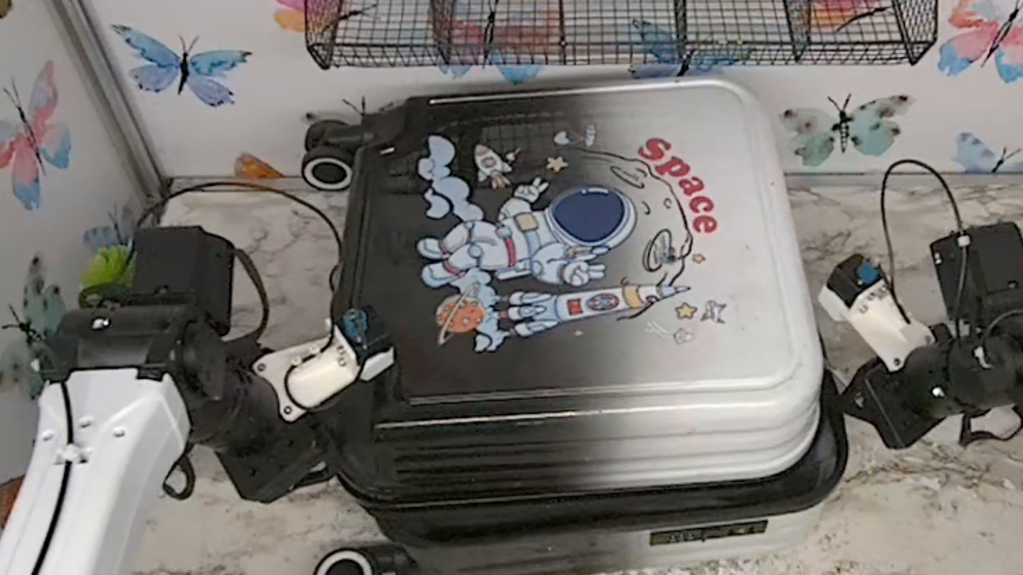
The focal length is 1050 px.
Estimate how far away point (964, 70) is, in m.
1.159
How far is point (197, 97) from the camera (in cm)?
118.2
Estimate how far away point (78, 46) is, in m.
1.078
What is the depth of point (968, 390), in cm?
75.8
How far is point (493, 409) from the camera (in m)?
0.777
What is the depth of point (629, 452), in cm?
80.1
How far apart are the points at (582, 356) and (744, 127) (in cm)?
28.4
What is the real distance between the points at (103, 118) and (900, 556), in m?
0.941
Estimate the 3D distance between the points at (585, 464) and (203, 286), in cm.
31.1
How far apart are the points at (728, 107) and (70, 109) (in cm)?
69.8
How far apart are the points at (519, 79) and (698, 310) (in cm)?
45.7
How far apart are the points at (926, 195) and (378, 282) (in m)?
0.682
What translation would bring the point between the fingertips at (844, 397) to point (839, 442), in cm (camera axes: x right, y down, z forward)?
-1.1, 3.5, -2.8
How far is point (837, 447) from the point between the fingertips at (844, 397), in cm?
5.4
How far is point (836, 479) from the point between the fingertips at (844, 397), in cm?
8.5
